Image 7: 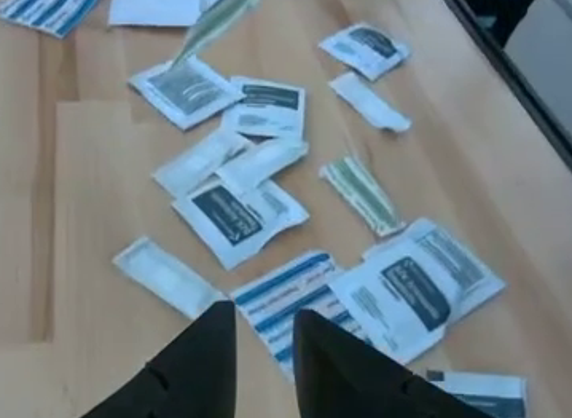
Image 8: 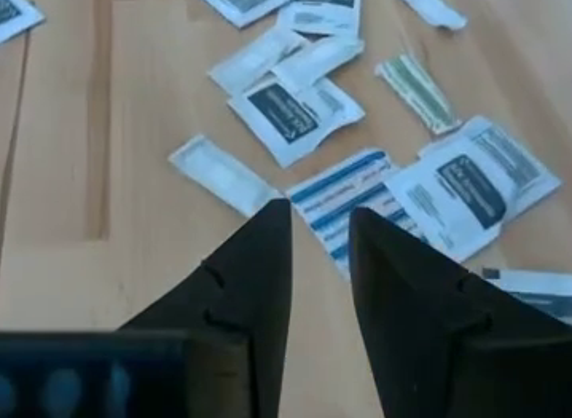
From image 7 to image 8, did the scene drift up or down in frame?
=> Up
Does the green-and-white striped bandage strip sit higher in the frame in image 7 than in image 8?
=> No
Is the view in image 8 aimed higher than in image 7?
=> No
